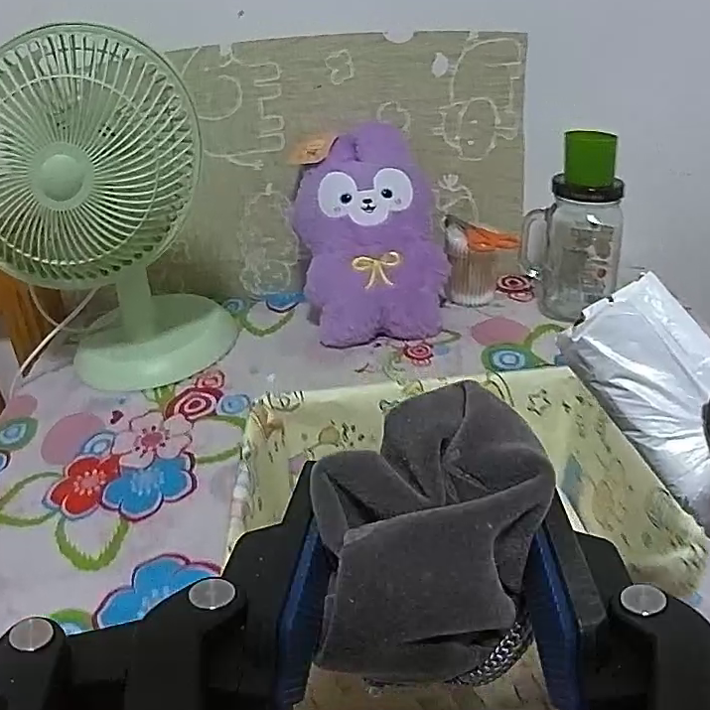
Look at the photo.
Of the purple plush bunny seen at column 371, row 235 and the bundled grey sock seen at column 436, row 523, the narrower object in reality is the bundled grey sock.
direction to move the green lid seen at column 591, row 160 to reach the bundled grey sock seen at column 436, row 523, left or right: left
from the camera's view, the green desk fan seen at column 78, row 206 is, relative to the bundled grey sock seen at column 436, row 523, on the left.
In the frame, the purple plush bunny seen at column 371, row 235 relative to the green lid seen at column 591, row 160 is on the left.
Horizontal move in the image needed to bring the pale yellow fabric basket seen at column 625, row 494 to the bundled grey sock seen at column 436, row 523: left.
